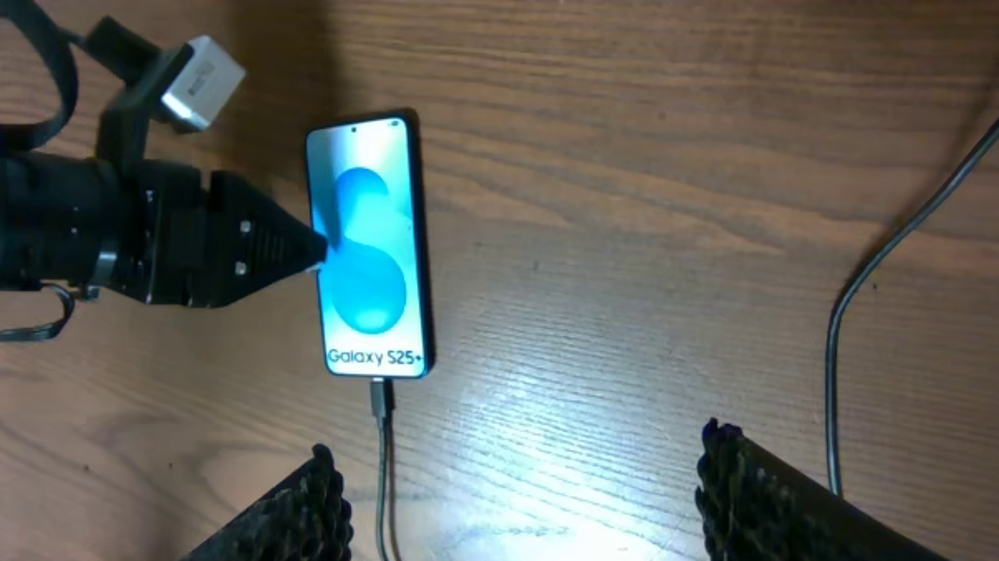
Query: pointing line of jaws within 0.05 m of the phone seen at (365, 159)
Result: nope
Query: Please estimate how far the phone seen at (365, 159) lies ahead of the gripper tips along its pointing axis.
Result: 0.250 m
